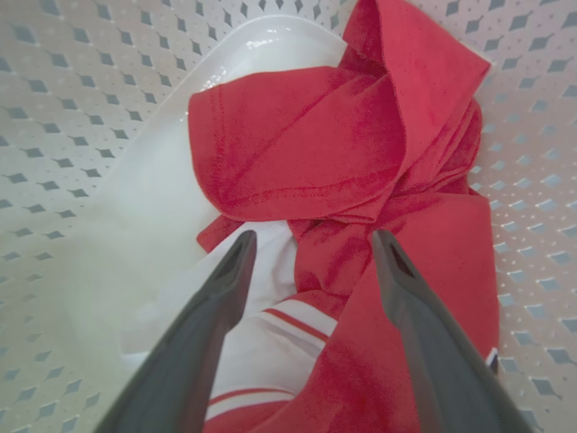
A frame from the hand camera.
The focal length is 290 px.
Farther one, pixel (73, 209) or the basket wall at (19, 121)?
pixel (73, 209)
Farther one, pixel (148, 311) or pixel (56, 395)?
pixel (148, 311)
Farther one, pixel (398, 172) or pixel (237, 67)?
pixel (237, 67)
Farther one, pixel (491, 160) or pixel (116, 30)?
pixel (491, 160)
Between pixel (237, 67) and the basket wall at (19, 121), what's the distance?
10.8cm
